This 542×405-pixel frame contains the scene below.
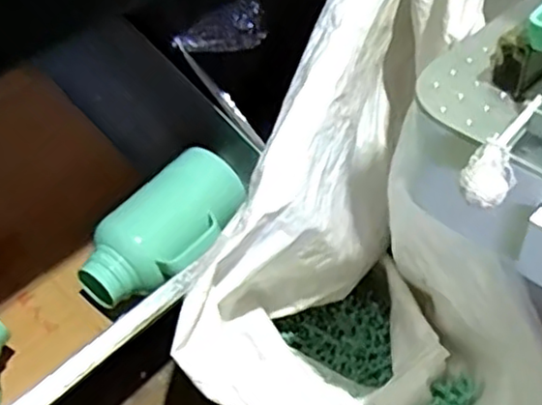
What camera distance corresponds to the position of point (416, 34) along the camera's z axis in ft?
3.29

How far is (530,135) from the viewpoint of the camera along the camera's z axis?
51.0 cm

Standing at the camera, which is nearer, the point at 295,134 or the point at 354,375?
the point at 295,134

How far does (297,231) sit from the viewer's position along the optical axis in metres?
0.84

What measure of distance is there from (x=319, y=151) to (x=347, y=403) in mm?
299

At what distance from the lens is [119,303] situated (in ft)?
2.92

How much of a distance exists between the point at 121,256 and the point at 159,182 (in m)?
0.13

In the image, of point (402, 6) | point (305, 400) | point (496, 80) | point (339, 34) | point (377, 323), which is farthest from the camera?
point (377, 323)

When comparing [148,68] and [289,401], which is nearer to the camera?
[289,401]

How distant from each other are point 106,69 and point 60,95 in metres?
0.08

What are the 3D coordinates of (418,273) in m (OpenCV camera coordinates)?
(0.201, 0.096, 0.921)

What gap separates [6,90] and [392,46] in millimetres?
575

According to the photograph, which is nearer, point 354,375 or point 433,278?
point 433,278

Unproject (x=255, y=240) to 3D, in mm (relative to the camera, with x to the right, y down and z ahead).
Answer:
(-18, 45, 819)

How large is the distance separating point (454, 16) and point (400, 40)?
137 millimetres

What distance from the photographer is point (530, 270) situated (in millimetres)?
530

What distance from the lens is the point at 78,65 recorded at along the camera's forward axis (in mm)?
1040

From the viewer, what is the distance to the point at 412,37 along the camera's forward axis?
101.6 cm

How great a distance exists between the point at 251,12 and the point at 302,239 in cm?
34.7

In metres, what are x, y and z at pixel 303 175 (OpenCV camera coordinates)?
(0.039, -0.033, 0.816)

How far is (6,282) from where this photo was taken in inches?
36.30

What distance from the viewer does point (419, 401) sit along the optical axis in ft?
2.96

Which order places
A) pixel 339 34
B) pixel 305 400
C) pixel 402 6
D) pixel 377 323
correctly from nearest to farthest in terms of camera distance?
pixel 305 400 < pixel 339 34 < pixel 402 6 < pixel 377 323
